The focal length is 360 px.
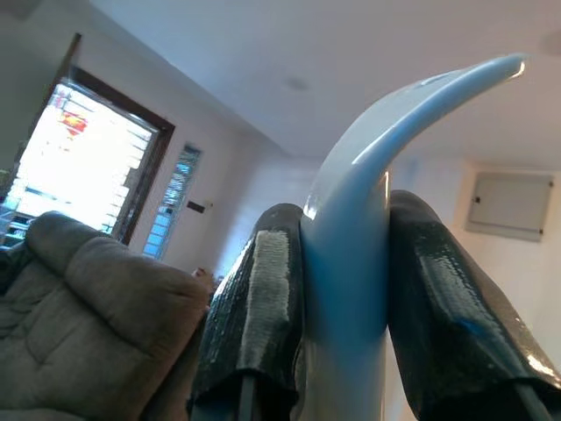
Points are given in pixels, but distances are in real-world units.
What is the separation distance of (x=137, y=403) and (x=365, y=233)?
0.965m

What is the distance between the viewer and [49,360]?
0.912 metres

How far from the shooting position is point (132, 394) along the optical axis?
83.2 cm

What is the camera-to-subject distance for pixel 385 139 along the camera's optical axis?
0.224 feet

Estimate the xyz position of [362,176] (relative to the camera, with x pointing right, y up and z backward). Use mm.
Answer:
(16, 6, -71)

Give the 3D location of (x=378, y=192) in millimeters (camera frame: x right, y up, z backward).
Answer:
(20, 3, -73)

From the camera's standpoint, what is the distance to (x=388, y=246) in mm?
71

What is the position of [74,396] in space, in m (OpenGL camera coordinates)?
(-0.478, -0.446, -0.821)

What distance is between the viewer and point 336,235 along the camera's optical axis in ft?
0.248

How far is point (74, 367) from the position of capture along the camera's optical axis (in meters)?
0.867

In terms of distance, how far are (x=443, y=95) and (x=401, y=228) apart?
0.025 metres

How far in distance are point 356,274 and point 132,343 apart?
3.066 ft

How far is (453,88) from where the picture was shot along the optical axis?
0.209 ft

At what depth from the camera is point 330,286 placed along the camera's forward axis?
77mm

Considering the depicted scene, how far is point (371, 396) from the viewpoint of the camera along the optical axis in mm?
86
